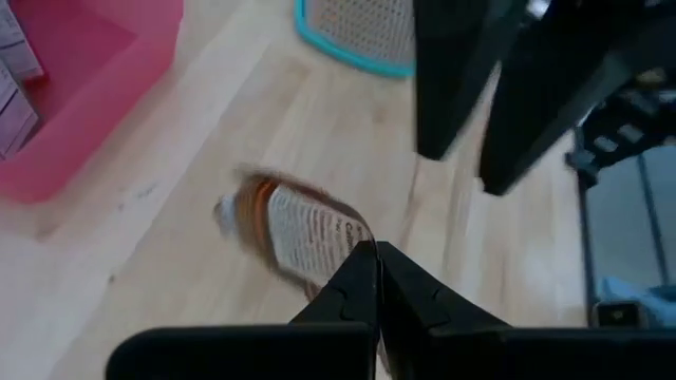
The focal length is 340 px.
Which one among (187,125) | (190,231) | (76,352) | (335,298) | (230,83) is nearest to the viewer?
(335,298)

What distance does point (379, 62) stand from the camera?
38.4 centimetres

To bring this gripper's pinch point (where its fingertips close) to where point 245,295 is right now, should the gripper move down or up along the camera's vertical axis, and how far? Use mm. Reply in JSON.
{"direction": "down", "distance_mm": 53}

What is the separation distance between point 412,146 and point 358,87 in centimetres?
8.7

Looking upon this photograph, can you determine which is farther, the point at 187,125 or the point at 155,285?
the point at 187,125

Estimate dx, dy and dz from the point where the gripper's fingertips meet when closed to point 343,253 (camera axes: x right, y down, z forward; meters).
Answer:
(-0.009, 0.003, 0.016)

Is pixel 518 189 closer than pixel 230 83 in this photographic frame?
No

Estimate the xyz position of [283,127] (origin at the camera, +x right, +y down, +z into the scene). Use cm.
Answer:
(-5.2, -6.1, 31.4)

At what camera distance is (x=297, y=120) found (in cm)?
32.3

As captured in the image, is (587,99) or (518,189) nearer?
(587,99)

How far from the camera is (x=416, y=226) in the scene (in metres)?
0.325

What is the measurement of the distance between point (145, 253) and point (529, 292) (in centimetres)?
34.9

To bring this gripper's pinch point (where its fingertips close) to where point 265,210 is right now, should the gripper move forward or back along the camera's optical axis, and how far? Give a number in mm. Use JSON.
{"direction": "forward", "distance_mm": 28}

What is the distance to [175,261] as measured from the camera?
235 mm

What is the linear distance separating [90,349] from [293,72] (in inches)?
10.96

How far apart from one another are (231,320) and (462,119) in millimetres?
206

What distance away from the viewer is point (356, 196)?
0.313m

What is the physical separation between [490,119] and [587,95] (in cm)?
3.1

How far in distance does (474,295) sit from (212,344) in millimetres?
324

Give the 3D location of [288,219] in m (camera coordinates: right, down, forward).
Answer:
(-0.020, 0.010, 0.134)

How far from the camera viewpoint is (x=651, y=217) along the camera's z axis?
1.791 metres

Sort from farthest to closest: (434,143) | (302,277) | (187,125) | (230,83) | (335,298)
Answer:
(230,83), (187,125), (302,277), (434,143), (335,298)

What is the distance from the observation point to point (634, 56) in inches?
4.17

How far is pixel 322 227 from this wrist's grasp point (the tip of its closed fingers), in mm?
26

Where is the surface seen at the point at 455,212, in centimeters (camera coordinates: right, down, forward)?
(11.8, 2.0, 35.1)

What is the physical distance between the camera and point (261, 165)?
0.290 m

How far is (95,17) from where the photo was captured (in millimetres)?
286
